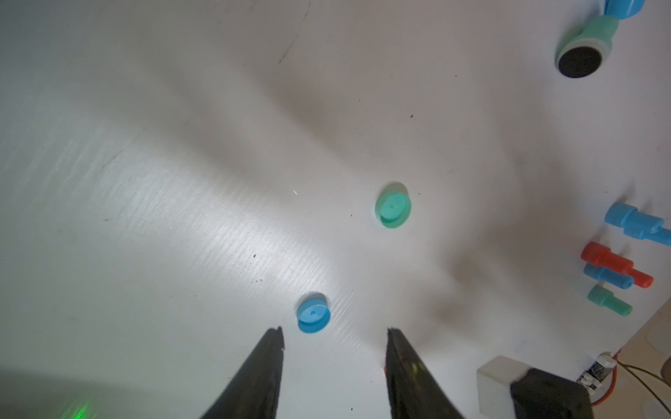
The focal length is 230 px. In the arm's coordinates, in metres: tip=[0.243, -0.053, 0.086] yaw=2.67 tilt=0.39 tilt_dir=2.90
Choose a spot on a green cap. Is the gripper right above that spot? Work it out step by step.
Green cap: pixel (392, 205)
Spot straight below the gripper: (292, 245)
Offset right in the picture ≈ 0.075 m
Offset up in the picture ≈ 0.019 m
Picture right, in the arm's axes = (cos(yaw), sin(yaw)) = (cos(2.67), sin(2.67)) = (-0.891, 0.454)
Picture up, in the arm's axes = (-sin(yaw), cos(yaw)) = (-0.454, -0.891)
Move = offset right · picture right + offset up · picture up = 0.075 · (-0.891, 0.454) + 0.019 · (-0.454, -0.891) = (-0.075, 0.017) m
Goal = tip + move = (0.243, -0.053) + (-0.075, 0.017) = (0.168, -0.036) m
Distance to move = √((-0.075)² + 0.017²) = 0.077 m
Lined up (within 0.02 m)? 0.077 ≥ 0.02, so no
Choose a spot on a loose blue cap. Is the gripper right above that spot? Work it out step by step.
Loose blue cap: pixel (313, 318)
Spot straight below the gripper: (292, 245)
Offset right in the picture ≈ 0.012 m
Offset up in the picture ≈ -0.066 m
Picture right, in the arm's axes = (cos(yaw), sin(yaw)) = (cos(2.67), sin(2.67)) = (-0.891, 0.454)
Picture up, in the arm's axes = (-sin(yaw), cos(yaw)) = (-0.454, -0.891)
Move = offset right · picture right + offset up · picture up = 0.012 · (-0.891, 0.454) + (-0.066) · (-0.454, -0.891) = (0.019, 0.064) m
Goal = tip + move = (0.243, -0.053) + (0.019, 0.064) = (0.262, 0.011) m
Distance to move = √(0.019² + 0.064²) = 0.067 m
Lined up (within 0.02 m)? 0.067 ≥ 0.02, so no
